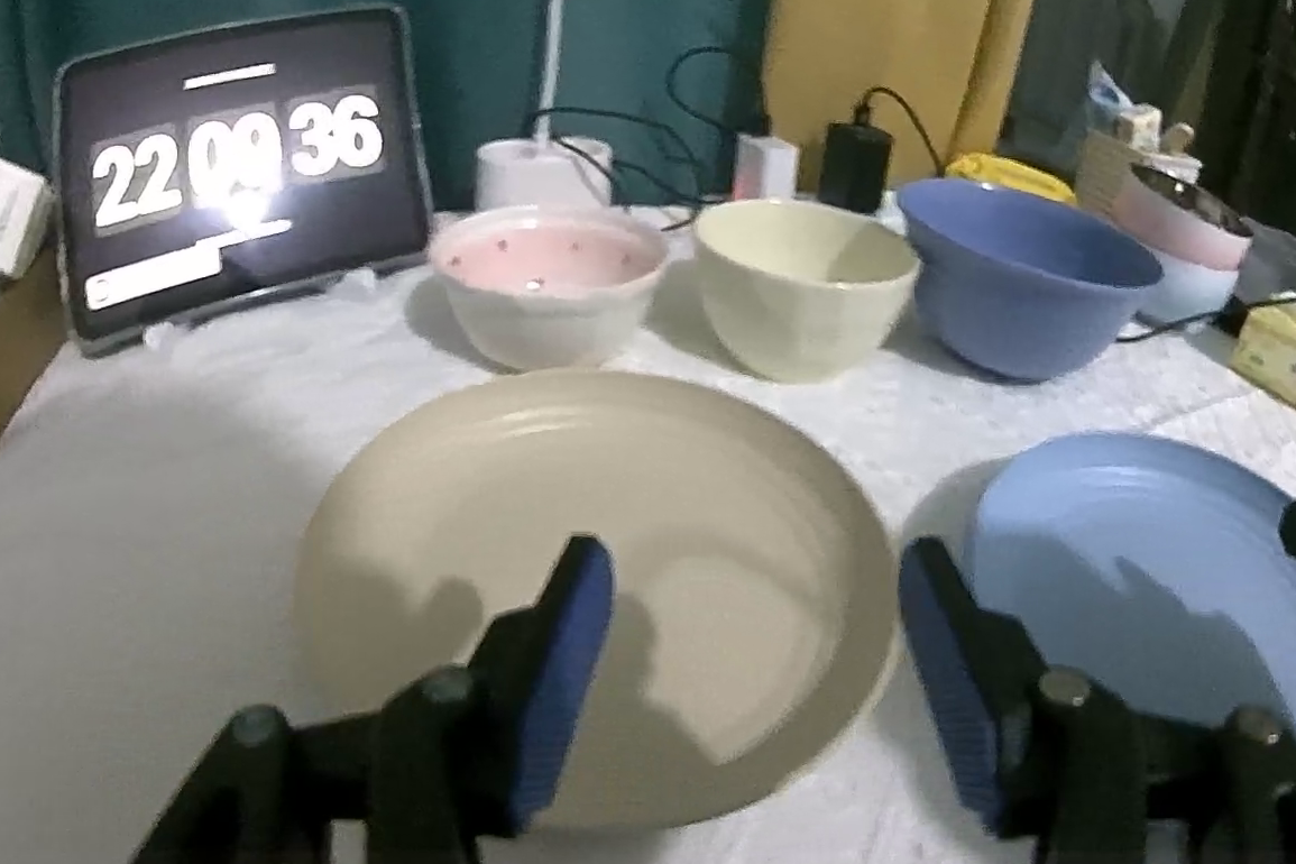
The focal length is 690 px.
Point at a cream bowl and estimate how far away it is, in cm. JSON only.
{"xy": [805, 299], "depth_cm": 30.4}
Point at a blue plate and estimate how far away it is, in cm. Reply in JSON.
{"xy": [1124, 545], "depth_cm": 25.2}
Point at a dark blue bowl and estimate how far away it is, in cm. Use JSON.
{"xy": [1029, 293], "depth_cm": 31.2}
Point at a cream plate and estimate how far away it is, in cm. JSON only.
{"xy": [642, 512], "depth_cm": 25.3}
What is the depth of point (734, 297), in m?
0.32
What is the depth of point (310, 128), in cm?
33.5
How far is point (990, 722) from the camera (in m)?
0.07
